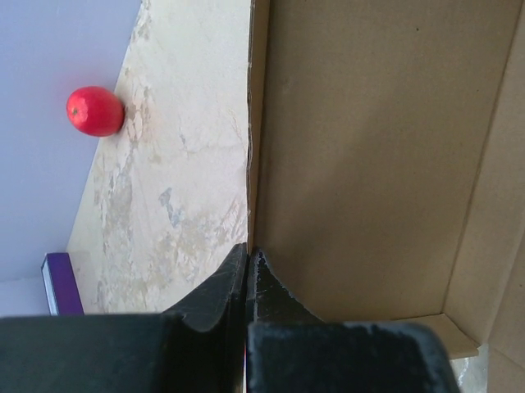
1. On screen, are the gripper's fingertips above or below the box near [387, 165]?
below
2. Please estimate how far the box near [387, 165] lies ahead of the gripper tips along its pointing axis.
roughly 34 mm
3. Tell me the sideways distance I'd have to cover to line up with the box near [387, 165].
right 66 mm
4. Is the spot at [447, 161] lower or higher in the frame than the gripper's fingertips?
higher
